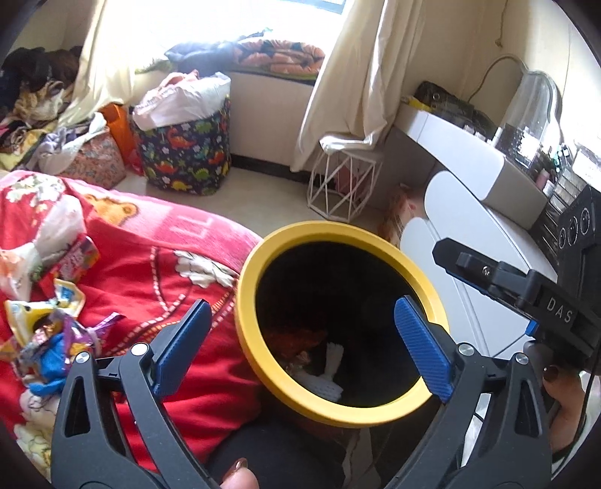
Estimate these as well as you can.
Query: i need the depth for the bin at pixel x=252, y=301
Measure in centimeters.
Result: roughly 21 centimeters
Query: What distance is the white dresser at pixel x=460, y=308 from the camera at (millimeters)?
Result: roughly 459 millimeters
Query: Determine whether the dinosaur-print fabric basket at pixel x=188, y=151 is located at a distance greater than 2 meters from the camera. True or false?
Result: false
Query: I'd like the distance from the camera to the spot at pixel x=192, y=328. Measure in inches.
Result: roughly 4 inches
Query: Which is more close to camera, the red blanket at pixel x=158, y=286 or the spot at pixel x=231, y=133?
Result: the red blanket at pixel x=158, y=286
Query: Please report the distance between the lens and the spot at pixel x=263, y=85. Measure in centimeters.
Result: roughly 111 centimeters
